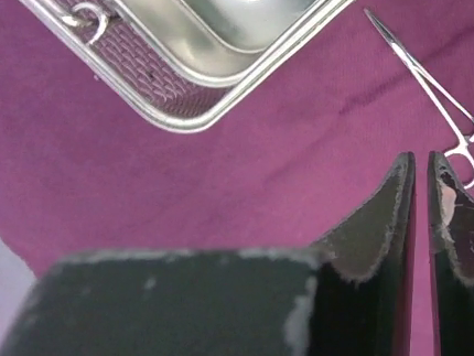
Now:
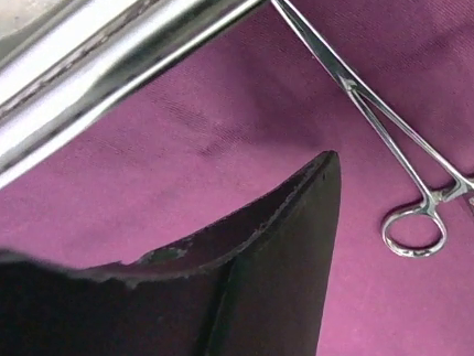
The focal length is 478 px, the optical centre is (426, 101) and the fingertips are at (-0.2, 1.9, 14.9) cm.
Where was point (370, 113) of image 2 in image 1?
[425, 84]
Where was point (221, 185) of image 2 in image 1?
[347, 134]
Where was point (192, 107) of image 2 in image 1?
[333, 85]
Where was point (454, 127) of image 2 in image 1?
[470, 91]
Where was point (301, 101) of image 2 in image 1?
[388, 78]
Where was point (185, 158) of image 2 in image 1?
[331, 116]
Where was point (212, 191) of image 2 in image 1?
[343, 138]
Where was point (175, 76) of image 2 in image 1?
[324, 64]
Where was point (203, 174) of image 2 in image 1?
[339, 127]
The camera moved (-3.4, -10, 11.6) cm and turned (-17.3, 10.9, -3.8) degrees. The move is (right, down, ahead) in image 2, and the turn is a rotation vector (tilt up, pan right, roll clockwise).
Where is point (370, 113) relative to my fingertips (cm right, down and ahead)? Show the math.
In image 1: (425, 84)
Lens distortion: small
Without the rotation = (425, 84) rotated by (17.3, -10.9, 3.8) degrees = (336, -72)
Shift in y = -72 - 113 = -185 px
Pixels from centre = -72 - 101 = -173 px
Depth = (focal length * move down - pixels from centre * move ahead) / shift = (478 * (-10) - (-173) * 11.6) / (-185) = (-4780 - (-2006.8)) / (-185) = -2773.2 / (-185) = 15.0 cm
Right of the camera = (x - centre x) * depth / focal length = (370 - 426) * 15.0 / 478 = -1.8 cm
Down from the camera = (y - centre y) * depth / focal length = (113 - 101) * 15.0 / 478 = 0.4 cm
Offset = (right, down, depth) - fingertips = (-1.8, 0.4, 15.0) - (-0.2, 1.9, 14.9) = (-1.6, -1.5, 0.1) cm
Between the fingers? maybe
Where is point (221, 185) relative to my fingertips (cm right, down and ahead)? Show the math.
In image 1: (347, 134)
Lens distortion: small
Without the rotation = (347, 134) rotated by (17.3, -10.9, 3.8) degrees = (248, -24)
Shift in y = -24 - 185 = -209 px
Pixels from centre = -24 - 101 = -125 px
Depth = (focal length * move down - pixels from centre * move ahead) / shift = (478 * (-10) - (-125) * 11.6) / (-209) = (-4780 - (-1450)) / (-209) = -3330 / (-209) = 15.9 cm
Right of the camera = (x - centre x) * depth / focal length = (221 - 426) * 15.9 / 478 = -6.8 cm
Down from the camera = (y - centre y) * depth / focal length = (185 - 101) * 15.9 / 478 = 2.8 cm
Offset = (right, down, depth) - fingertips = (-6.8, 2.8, 15.9) - (-0.2, 1.9, 14.9) = (-6.6, 0.9, 1.0) cm
Between the fingers? no
